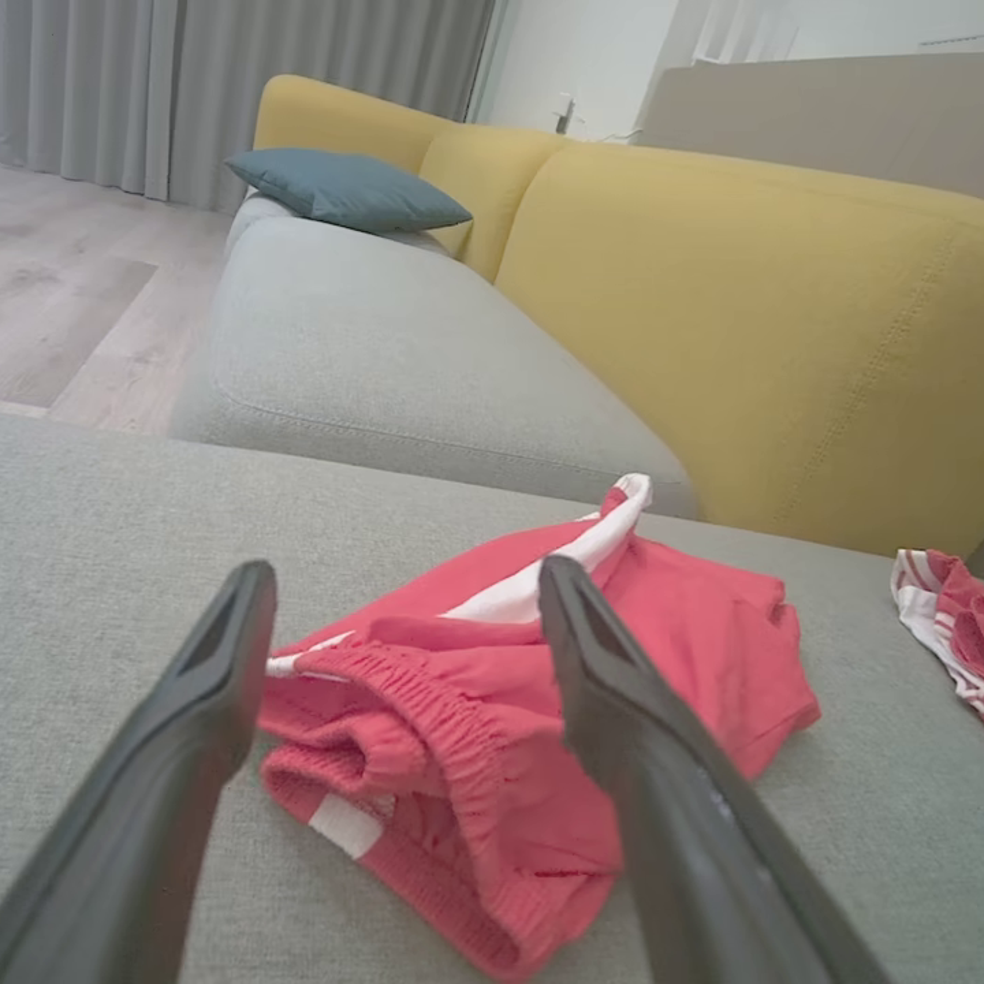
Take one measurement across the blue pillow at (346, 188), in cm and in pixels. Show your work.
Real span ≈ 64.9 cm
Edge pixels: (229, 161), (469, 218)
Span in pixels = √((469 - 229)² + (218 - 161)²) = 247 px
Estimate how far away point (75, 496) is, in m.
0.34
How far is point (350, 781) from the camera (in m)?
0.18
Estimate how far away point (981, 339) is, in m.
0.61
